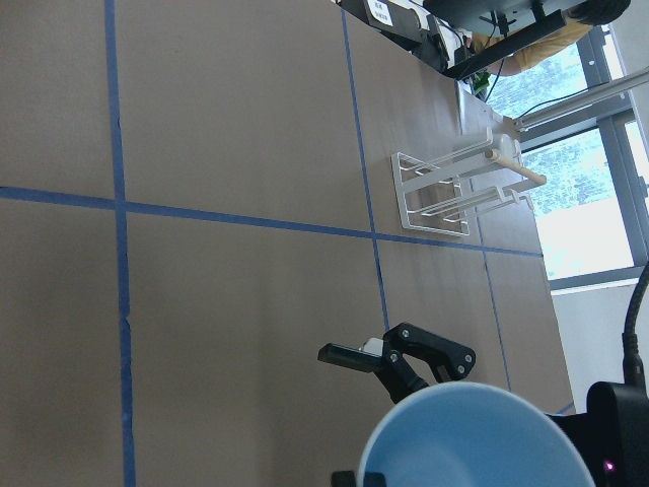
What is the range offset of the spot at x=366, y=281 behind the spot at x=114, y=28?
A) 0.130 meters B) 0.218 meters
B)
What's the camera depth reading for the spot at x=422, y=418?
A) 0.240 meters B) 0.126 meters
A)
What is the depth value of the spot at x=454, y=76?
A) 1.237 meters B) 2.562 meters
A)
